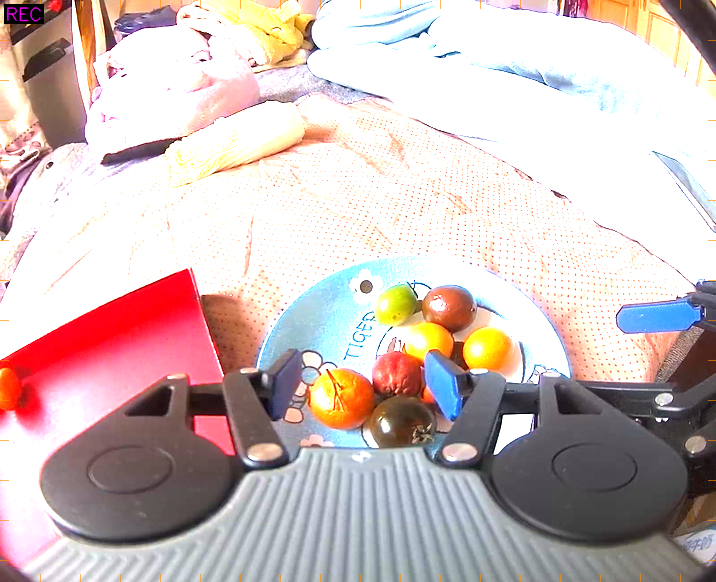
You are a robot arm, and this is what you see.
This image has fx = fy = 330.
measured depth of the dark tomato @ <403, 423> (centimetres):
16.1
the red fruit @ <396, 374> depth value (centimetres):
19.0
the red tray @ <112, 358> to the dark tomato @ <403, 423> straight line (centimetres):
23.7
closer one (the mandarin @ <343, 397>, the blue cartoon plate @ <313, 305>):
mandarin
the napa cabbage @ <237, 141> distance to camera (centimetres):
40.2
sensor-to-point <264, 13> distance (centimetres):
83.9
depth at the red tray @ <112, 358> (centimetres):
21.4
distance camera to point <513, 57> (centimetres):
40.4
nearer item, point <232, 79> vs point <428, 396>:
point <428, 396>
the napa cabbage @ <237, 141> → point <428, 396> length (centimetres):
39.2
